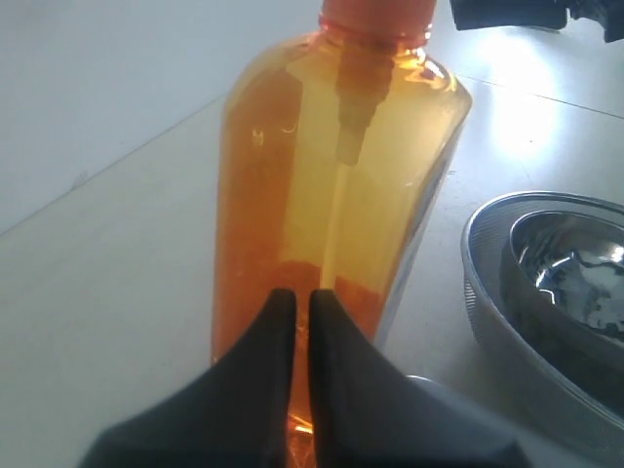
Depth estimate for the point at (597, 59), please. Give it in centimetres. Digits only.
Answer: 102.4
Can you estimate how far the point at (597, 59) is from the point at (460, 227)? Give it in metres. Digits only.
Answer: 0.805
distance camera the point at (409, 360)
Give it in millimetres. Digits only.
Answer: 322
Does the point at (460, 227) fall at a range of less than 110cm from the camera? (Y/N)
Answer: Y
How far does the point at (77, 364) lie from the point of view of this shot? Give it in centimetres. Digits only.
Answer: 28.6
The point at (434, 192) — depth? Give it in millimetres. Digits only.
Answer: 489
